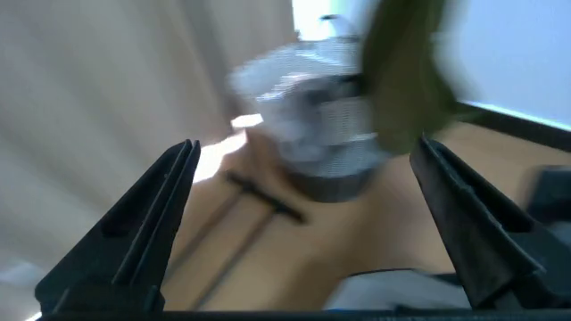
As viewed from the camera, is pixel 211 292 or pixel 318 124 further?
pixel 211 292

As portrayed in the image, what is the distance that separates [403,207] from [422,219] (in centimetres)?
7.2

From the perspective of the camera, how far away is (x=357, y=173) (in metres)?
0.938

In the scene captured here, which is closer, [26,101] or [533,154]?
[26,101]

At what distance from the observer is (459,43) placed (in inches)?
43.58

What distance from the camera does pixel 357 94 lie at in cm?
69.4

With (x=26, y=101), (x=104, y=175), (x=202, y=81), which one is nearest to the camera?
(x=26, y=101)

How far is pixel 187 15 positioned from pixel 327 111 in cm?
54.3

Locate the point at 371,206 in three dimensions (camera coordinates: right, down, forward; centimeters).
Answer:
(31.7, 16.9, 104.0)

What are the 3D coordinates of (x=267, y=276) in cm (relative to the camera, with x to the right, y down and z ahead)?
(-5.1, 37.8, 93.2)

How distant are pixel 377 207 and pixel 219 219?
22.79 inches

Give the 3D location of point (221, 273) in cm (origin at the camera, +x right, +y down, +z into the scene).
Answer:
(-20.3, 37.7, 95.8)

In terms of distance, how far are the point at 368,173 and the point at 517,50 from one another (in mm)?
679

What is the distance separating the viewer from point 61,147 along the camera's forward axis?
739 millimetres

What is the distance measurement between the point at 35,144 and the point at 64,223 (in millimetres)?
259

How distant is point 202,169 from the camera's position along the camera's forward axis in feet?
4.005

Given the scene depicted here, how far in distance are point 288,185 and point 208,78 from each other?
491mm

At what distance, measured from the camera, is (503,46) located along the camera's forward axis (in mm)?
1025

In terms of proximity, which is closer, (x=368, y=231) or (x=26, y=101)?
(x=26, y=101)

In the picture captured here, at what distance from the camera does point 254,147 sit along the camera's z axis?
1.256 metres

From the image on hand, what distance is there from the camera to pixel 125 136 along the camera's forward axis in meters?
0.870

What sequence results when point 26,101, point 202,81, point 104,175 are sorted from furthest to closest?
point 202,81, point 104,175, point 26,101

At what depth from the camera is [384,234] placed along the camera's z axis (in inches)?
38.27
